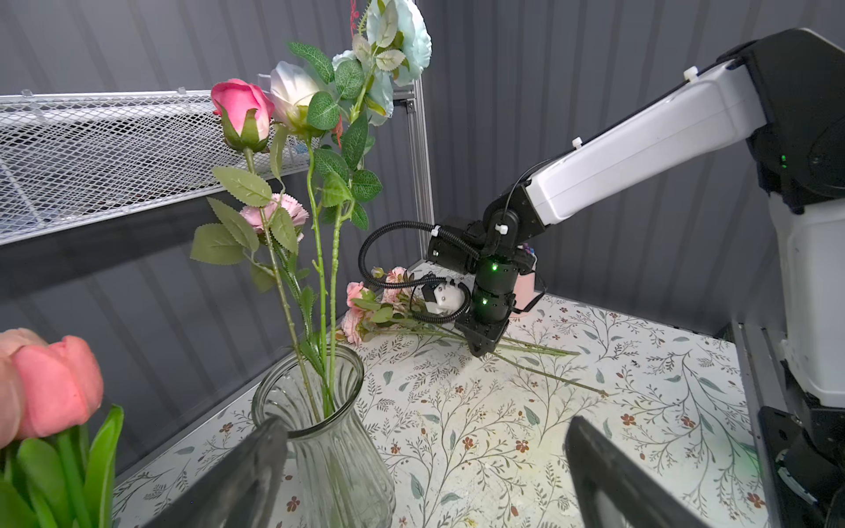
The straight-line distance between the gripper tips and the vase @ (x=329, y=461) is 22.7 cm.
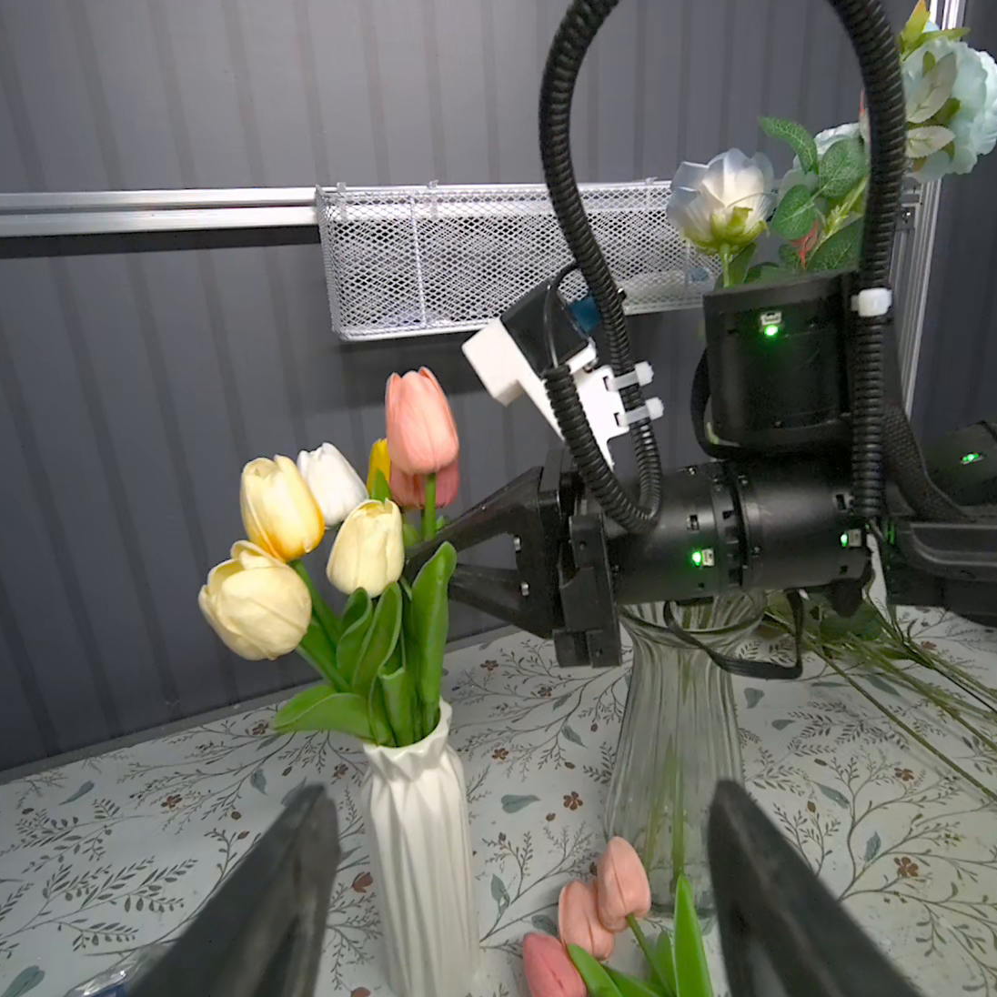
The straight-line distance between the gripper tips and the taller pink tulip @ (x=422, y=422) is 21.8 cm.
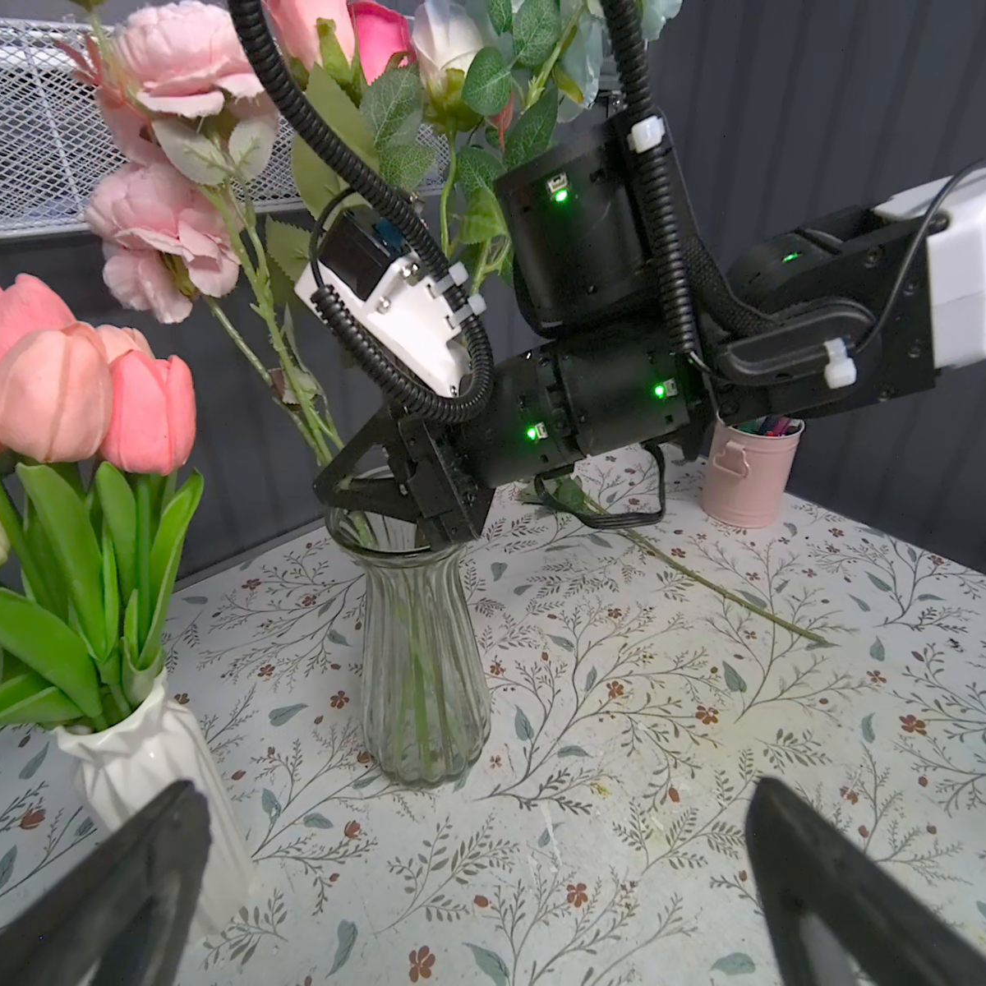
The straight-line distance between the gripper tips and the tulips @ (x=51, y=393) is 18.2 cm.
